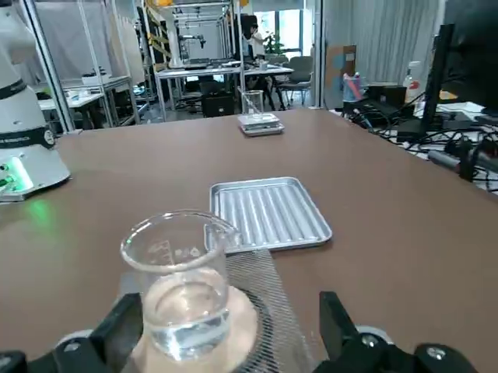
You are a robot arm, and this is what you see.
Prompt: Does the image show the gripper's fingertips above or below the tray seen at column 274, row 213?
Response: In the image, the gripper's fingertips are below the tray seen at column 274, row 213.

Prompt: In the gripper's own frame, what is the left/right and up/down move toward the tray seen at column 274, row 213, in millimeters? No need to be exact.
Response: The gripper should go 52 mm right and 39 mm down.

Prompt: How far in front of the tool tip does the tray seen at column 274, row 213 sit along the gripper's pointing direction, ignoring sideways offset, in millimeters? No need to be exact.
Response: About 400 mm along the axis.

